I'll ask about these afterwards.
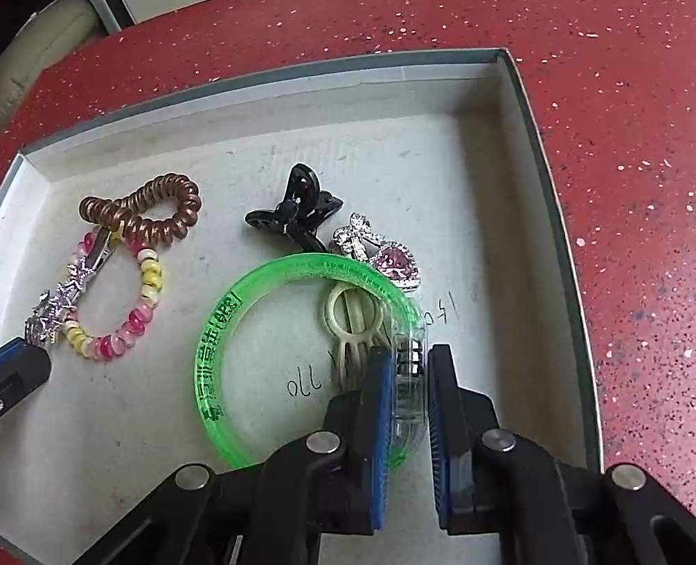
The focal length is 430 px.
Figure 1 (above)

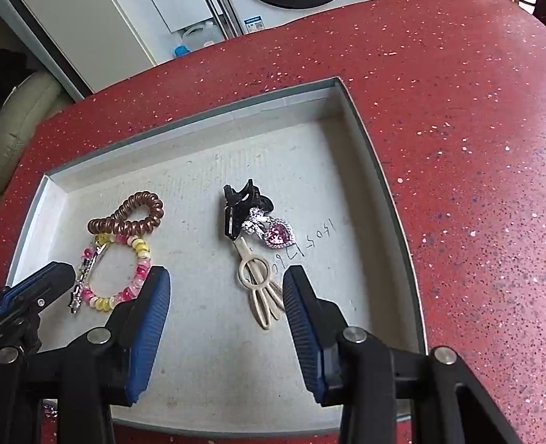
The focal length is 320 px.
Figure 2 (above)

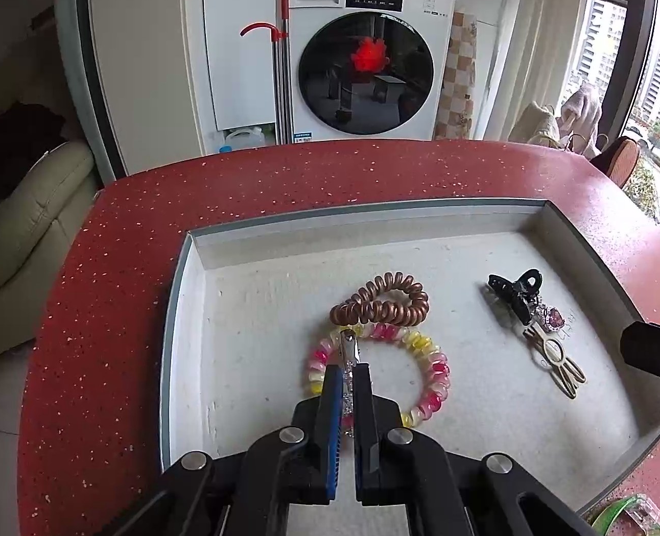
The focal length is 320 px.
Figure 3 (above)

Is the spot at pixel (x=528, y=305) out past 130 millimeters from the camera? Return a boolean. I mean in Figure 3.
True
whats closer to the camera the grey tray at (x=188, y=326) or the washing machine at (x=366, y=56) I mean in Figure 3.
The grey tray
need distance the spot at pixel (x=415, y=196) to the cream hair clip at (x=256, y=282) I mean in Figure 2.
112 millimeters
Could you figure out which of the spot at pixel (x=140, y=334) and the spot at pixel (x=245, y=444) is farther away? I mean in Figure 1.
The spot at pixel (x=140, y=334)
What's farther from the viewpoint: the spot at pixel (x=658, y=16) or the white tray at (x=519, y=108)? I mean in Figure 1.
The spot at pixel (x=658, y=16)
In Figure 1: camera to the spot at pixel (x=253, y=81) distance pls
171 millimeters
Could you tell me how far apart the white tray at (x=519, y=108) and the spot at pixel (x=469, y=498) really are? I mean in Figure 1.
129 millimeters
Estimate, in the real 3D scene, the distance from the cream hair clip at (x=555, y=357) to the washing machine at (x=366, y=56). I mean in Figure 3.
1106 millimeters
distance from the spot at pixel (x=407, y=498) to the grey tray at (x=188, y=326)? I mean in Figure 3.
145 millimeters
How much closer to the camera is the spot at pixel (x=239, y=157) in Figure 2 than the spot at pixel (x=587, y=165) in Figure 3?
150 millimeters
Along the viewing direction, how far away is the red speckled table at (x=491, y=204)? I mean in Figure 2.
169 millimeters
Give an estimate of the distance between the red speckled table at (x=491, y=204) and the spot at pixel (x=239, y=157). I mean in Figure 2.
185 millimeters
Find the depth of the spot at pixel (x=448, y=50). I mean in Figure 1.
149 millimeters
